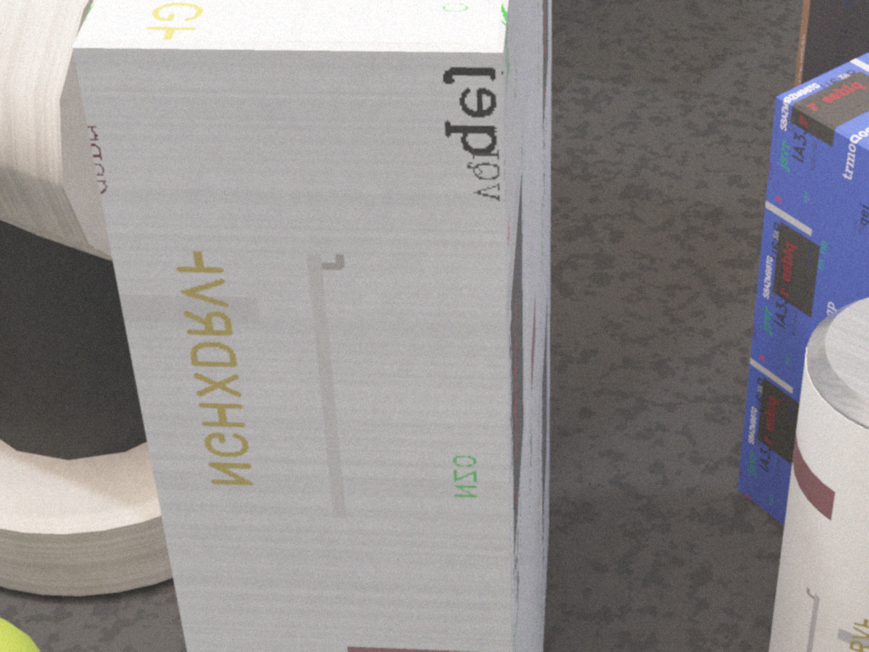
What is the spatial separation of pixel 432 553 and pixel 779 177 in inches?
9.44

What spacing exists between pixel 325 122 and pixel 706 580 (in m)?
0.34

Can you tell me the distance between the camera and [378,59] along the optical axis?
23.0cm

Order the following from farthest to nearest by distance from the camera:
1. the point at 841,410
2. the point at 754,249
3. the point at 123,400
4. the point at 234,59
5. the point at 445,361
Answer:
the point at 754,249, the point at 123,400, the point at 841,410, the point at 445,361, the point at 234,59

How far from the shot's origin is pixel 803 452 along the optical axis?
17.09 inches

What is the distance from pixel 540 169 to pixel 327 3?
157mm

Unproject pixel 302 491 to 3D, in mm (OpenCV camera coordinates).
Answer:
(-21, 26, 281)

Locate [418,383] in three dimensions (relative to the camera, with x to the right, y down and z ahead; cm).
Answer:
(-0.2, 0.8, 26.5)

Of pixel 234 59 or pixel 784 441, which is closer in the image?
pixel 234 59

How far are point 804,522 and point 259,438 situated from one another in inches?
8.19

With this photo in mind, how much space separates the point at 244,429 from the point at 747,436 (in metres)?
0.31

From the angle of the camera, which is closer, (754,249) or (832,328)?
(832,328)

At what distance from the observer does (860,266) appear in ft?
1.58

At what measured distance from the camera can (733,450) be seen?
1.935 feet

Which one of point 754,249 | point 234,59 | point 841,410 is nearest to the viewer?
point 234,59

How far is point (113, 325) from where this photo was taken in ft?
1.71

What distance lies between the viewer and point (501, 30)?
0.23 metres

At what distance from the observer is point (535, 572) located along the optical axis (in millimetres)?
426

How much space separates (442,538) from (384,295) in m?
0.05

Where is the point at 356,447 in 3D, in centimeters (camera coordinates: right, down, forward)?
(-1.2, 1.9, 27.4)

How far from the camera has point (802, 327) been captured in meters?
0.51

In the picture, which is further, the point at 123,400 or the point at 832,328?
the point at 123,400

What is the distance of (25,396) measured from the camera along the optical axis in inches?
21.00
